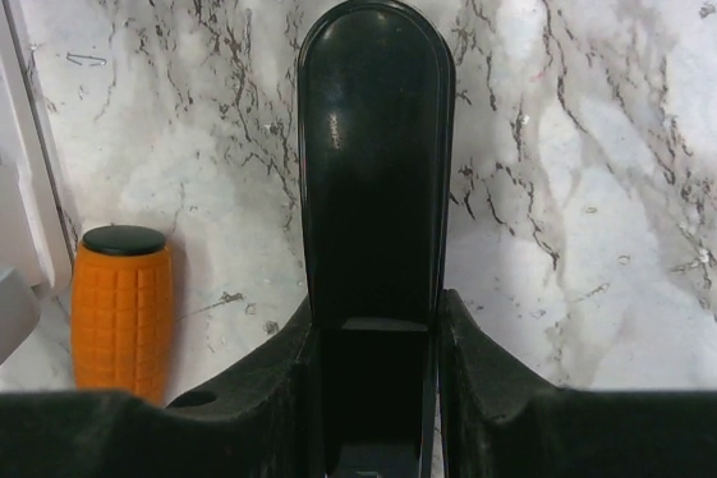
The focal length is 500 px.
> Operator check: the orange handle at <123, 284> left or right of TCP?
left
